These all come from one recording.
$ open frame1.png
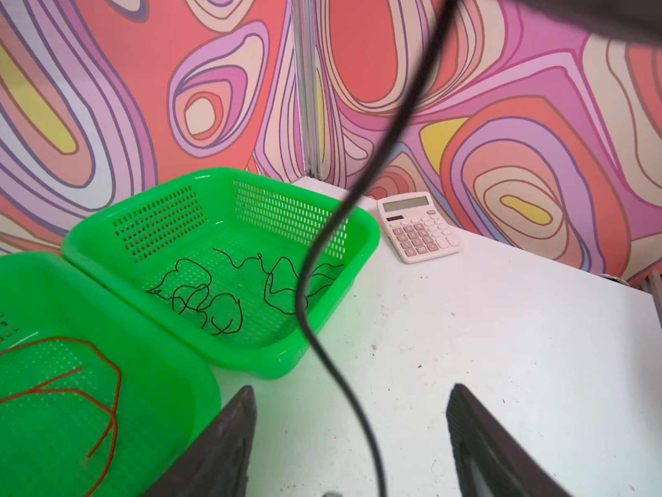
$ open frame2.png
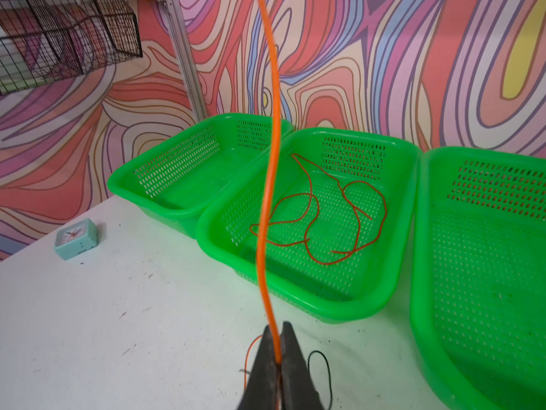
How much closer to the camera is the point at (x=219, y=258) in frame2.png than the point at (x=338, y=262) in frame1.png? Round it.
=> 7 inches
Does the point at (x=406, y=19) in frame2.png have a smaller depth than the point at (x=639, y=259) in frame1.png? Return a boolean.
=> true
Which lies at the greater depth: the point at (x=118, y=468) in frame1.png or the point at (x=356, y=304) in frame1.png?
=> the point at (x=356, y=304) in frame1.png
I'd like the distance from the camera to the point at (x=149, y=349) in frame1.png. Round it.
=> about 10 inches
